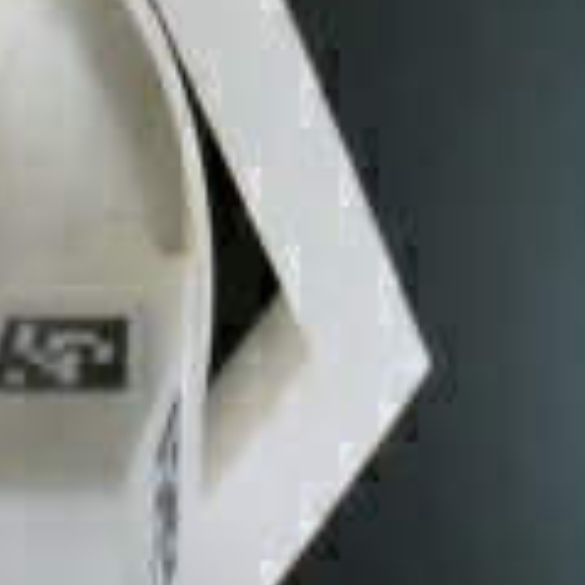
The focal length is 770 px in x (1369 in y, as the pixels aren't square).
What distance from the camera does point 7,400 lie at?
0.108 meters

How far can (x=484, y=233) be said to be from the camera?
8.01 inches

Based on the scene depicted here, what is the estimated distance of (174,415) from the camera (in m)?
0.133

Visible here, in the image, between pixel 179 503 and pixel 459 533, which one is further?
pixel 459 533

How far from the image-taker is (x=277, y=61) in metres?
0.154

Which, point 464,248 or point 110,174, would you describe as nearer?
point 110,174

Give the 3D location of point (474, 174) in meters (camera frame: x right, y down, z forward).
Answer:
(0.047, -0.017, 0.200)

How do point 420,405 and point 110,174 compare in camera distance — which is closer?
point 110,174

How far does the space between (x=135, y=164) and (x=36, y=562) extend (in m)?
0.085

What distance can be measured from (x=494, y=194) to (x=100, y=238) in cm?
10.0

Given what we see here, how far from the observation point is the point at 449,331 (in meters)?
0.206

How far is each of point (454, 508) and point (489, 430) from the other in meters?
0.015

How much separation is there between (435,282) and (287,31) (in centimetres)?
6.8

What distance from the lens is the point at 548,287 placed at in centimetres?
21.0

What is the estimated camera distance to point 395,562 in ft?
0.705

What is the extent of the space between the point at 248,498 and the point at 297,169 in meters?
0.042

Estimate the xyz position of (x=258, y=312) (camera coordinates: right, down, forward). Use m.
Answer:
(-0.009, 0.003, 0.193)

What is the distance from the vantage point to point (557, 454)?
0.722 ft

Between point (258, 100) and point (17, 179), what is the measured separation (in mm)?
55

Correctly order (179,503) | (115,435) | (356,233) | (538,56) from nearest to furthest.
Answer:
(115,435)
(179,503)
(356,233)
(538,56)

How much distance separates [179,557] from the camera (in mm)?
148

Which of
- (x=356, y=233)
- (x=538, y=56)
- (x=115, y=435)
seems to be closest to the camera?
(x=115, y=435)

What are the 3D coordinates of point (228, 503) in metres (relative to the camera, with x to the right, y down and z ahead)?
(-0.014, 0.026, 0.169)
